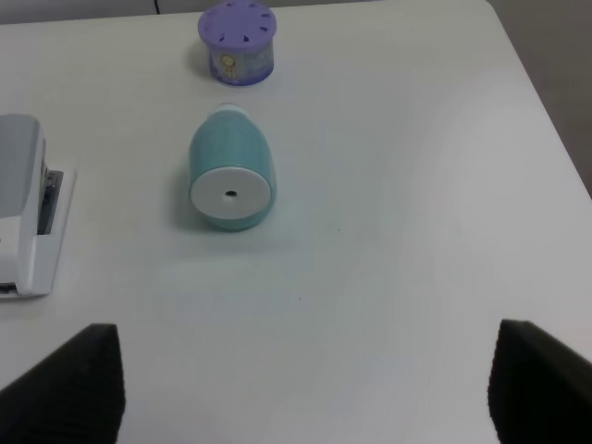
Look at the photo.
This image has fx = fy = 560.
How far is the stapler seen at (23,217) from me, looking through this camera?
0.394 m
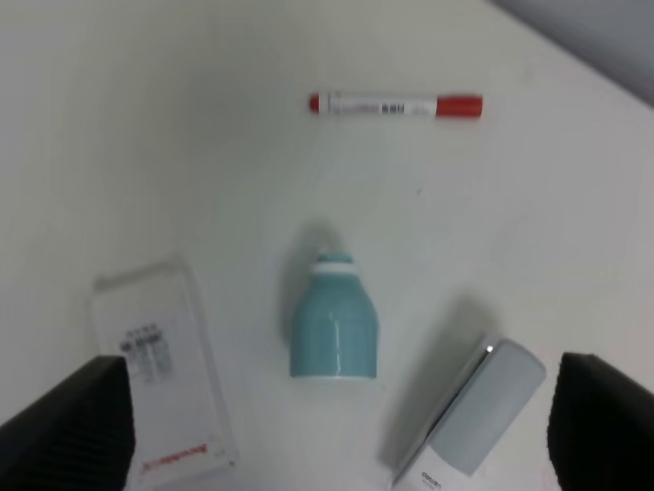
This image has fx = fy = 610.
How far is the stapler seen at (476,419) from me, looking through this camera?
0.396 m
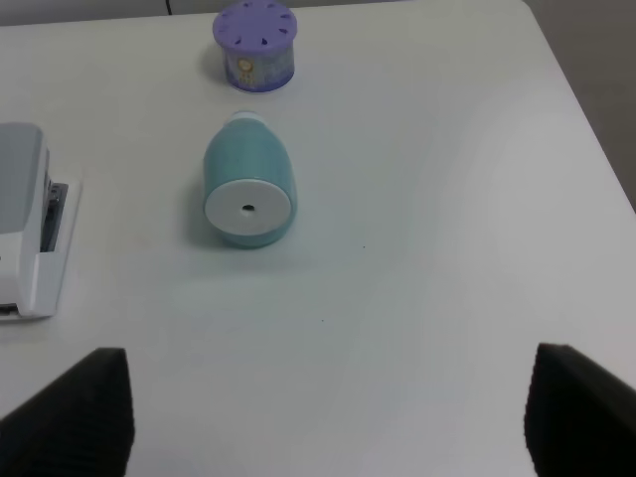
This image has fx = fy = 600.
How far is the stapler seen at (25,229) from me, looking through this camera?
0.394 m
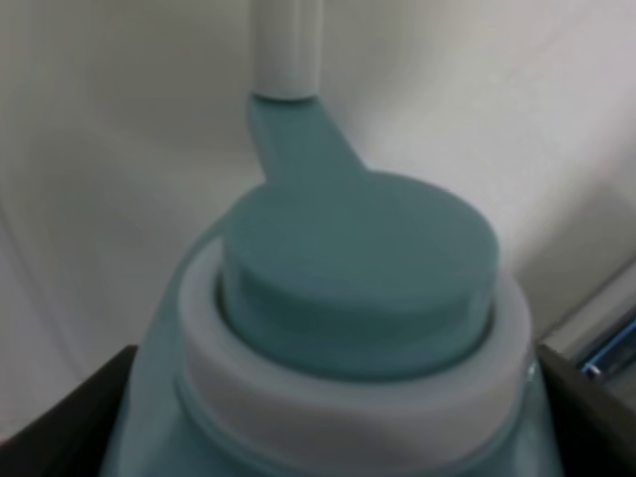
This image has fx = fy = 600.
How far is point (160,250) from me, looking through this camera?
0.192 m
